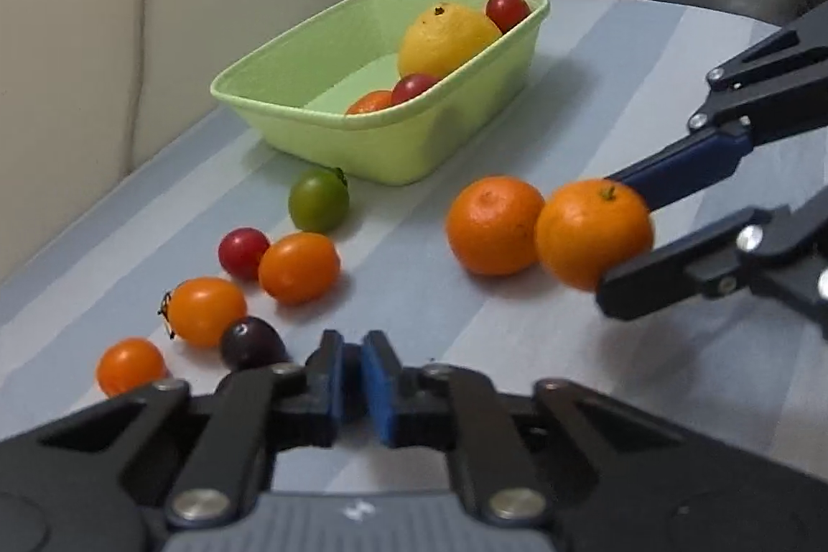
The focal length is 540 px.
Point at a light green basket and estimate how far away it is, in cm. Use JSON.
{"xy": [295, 87], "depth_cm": 38.1}
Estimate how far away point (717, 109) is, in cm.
14.8
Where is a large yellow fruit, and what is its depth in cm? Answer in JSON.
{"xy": [447, 35], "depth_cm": 28.5}
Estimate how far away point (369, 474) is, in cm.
16.6
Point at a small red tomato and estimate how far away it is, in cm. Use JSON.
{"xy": [239, 252], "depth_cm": 24.8}
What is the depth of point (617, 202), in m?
0.145
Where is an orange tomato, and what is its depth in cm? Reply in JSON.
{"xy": [299, 269], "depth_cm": 22.3}
